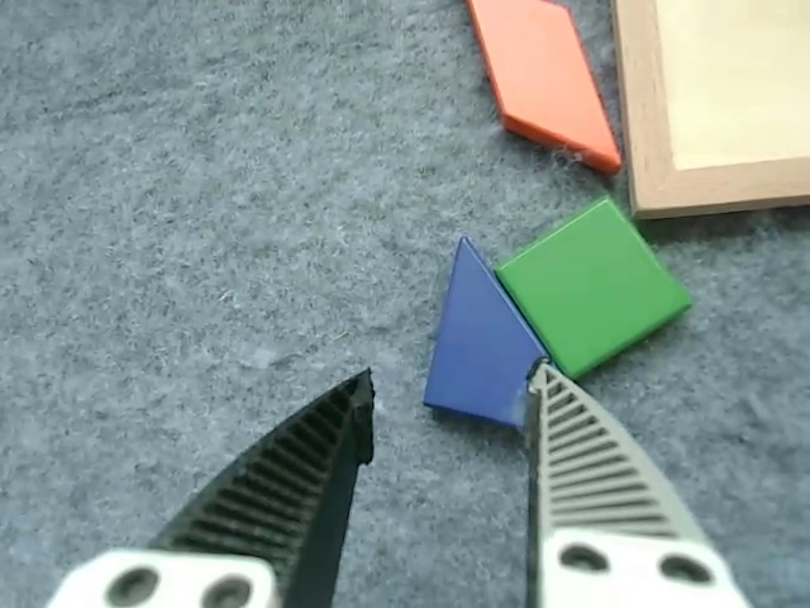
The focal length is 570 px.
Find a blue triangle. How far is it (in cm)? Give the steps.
Position in the image: (487, 348)
Edges: (440, 320), (541, 344)
Size in pixels = √((541 − 440)² + (344 − 320)²) = 104 px
True size ≈ 2.6 cm
Distance = focal length × true size / size in pixels = 570 × 2.6 / 104 = 14.2 cm
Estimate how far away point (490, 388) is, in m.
0.14
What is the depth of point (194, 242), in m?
0.18
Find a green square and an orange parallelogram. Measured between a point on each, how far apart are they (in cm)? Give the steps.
Green square: pixel (591, 288), depth ≈ 14.3 cm
Orange parallelogram: pixel (544, 85), depth ≈ 15.5 cm
Difference across the image ≈ 5.6 cm
Depth difference = 15.5 − 14.3 = 1.2 cm
Distance = √(difference across the image² + depth difference²) = √(5.6² + 1.2²) = 5.7 cm
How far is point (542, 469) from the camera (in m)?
0.09
